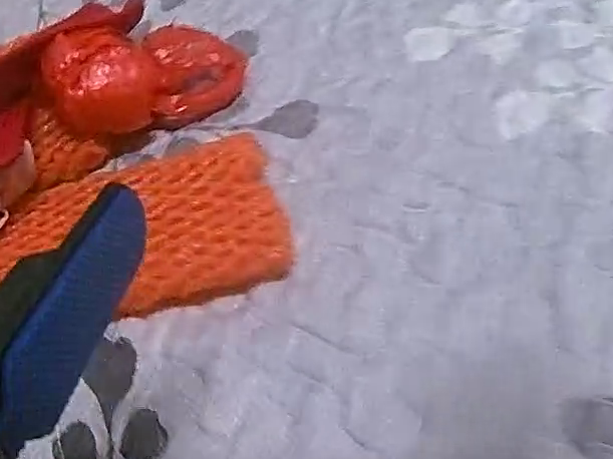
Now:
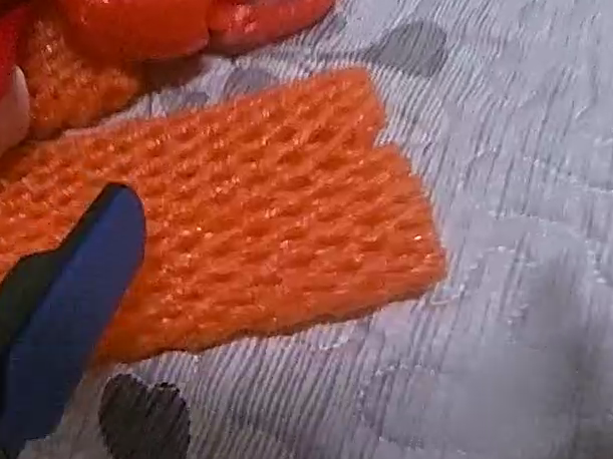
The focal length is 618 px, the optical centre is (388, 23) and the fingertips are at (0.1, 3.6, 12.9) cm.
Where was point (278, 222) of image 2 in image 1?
[189, 229]
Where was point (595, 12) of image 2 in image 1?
[431, 84]
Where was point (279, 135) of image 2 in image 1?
[193, 178]
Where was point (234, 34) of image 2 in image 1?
[171, 115]
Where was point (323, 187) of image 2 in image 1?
[219, 208]
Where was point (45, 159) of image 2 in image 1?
[46, 200]
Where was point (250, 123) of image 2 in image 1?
[176, 171]
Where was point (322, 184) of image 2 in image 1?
[218, 206]
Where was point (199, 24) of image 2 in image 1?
[145, 108]
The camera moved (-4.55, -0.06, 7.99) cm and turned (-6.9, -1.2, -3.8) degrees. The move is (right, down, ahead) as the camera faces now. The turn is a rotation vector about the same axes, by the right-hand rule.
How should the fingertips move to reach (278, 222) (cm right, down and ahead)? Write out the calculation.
In image 1: (189, 229)
Lens distortion: too large to triangulate
Depth by eye ≈ 13.2 cm
Right of the camera ≈ -2.5 cm
Down from the camera ≈ 4.5 cm
Offset = (right, down, depth) − fingertips = (-2.5, 4.5, 13.2) − (0.1, 3.6, 12.9) = (-2.6, 0.9, 0.3) cm
Would the fingertips close on that exact spot? maybe
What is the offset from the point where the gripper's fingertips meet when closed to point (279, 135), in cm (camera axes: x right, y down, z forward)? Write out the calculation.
In image 1: (193, 178)
Lens distortion: too large to triangulate
Depth by eye ≈ 15.1 cm
Right of the camera = (x − centre x) × depth / focal length = (279 − 388) × 15.1 / 618 = -2.7 cm
Down from the camera = (y − centre y) × depth / focal length = (135 − 23) × 15.1 / 618 = 2.7 cm
Offset = (right, down, depth) − fingertips = (-2.7, 2.7, 15.1) − (0.1, 3.6, 12.9) = (-2.8, -0.9, 2.2) cm
Would the fingertips close on that exact spot? no
